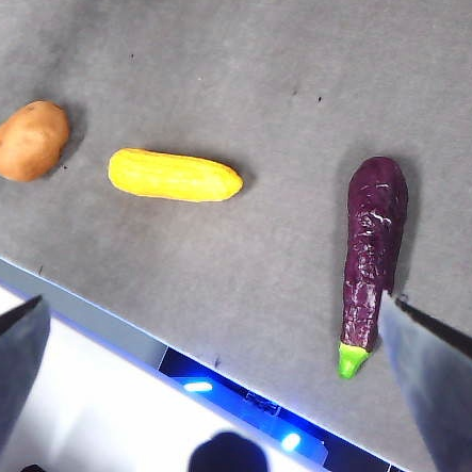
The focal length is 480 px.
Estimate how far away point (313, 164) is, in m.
0.419
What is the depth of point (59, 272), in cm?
50.0
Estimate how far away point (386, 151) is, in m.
0.398
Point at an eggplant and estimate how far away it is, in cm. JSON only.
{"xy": [377, 189], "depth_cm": 35.5}
